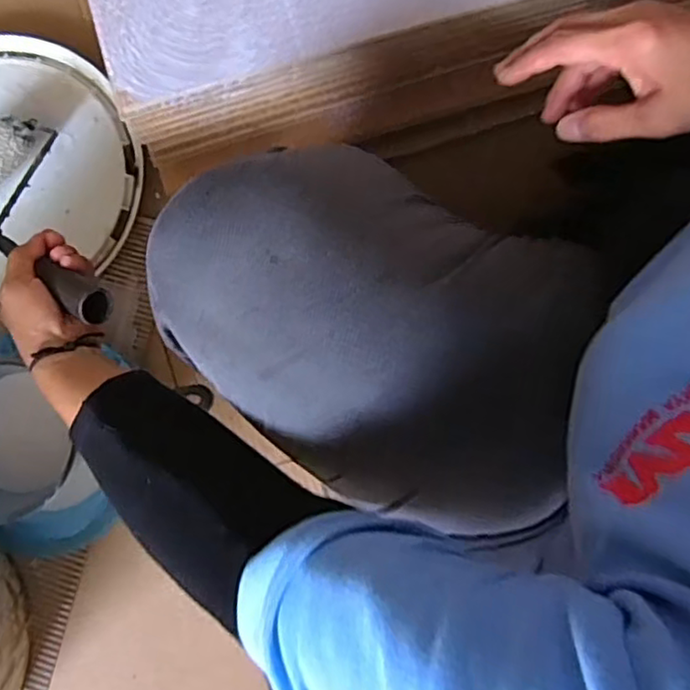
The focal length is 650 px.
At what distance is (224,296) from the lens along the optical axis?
30.1 centimetres

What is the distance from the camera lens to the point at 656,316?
335mm

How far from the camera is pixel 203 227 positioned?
0.297m

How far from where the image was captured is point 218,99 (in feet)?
1.651

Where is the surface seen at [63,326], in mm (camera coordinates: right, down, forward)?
(-200, -13, 431)

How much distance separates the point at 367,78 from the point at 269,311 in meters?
0.348

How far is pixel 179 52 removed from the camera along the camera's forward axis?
0.449 meters

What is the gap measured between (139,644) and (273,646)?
456 mm

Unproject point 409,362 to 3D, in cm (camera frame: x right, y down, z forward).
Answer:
(2.7, 0.5, 33.6)

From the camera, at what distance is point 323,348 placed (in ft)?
1.043

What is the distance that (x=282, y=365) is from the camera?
1.042 ft

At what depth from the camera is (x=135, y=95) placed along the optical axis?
44.4 centimetres

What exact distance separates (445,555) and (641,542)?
2.91 inches

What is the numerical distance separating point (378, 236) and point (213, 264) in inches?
3.49

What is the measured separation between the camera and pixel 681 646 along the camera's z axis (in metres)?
0.201

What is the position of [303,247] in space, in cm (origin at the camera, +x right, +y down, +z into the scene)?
(-2.1, -4.7, 30.4)
